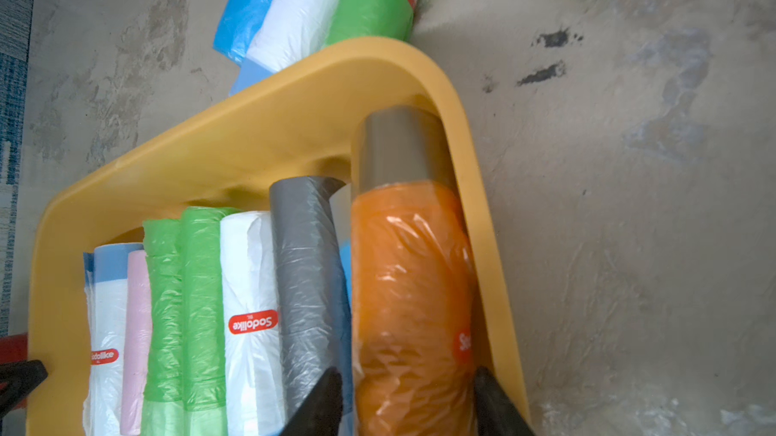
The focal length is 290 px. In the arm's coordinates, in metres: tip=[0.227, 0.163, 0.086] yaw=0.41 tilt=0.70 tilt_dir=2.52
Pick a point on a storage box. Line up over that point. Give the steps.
Storage box: pixel (281, 131)
Going straight down, the gripper lands at: (407, 391)
Offset right in the picture ≈ -0.079 m
Offset up in the picture ≈ 0.103 m
Picture right, in the arm's axes = (cos(yaw), sin(yaw)) = (cos(0.41), sin(0.41)) = (0.917, 0.399)
Picture up, in the arm's axes = (-sin(yaw), cos(yaw)) = (-0.399, 0.917)
Move = offset right × picture right + offset up × picture up = -0.079 × (0.917, 0.399) + 0.103 × (-0.399, 0.917) = (-0.114, 0.063) m
Goal = tip + move = (0.227, 0.163) + (-0.114, 0.063) = (0.113, 0.226) m
Distance to move = √((-0.114)² + 0.063²) = 0.130 m
Lined up before moving (within 0.02 m)? 0.130 ≥ 0.02, so no
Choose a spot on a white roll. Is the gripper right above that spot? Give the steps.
White roll: pixel (107, 264)
Going straight down, the gripper lands at: (407, 391)
Offset right in the picture ≈ -0.281 m
Offset up in the picture ≈ 0.038 m
Picture right, in the arm's axes = (cos(yaw), sin(yaw)) = (cos(0.41), sin(0.41)) = (0.917, 0.399)
Picture up, in the arm's axes = (-sin(yaw), cos(yaw)) = (-0.399, 0.917)
Move = offset right × picture right + offset up × picture up = -0.281 × (0.917, 0.399) + 0.038 × (-0.399, 0.917) = (-0.273, -0.077) m
Goal = tip + move = (0.227, 0.163) + (-0.273, -0.077) = (-0.046, 0.086) m
Distance to move = √((-0.273)² + (-0.077)²) = 0.284 m
Lined up (within 0.02 m)? 0.284 ≥ 0.02, so no
